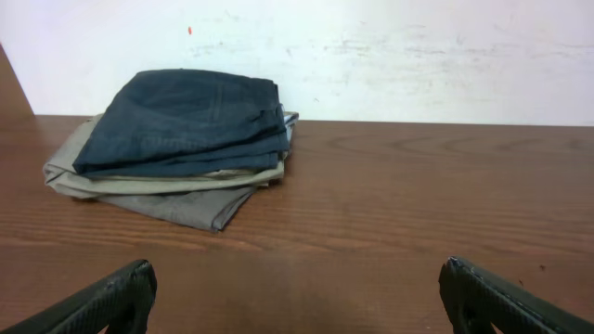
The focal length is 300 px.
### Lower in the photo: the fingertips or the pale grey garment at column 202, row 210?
The fingertips.

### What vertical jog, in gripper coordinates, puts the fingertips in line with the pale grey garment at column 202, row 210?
Down 12.0 centimeters.

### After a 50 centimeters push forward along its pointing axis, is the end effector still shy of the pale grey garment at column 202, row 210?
No.

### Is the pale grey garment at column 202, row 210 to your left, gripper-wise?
Yes.

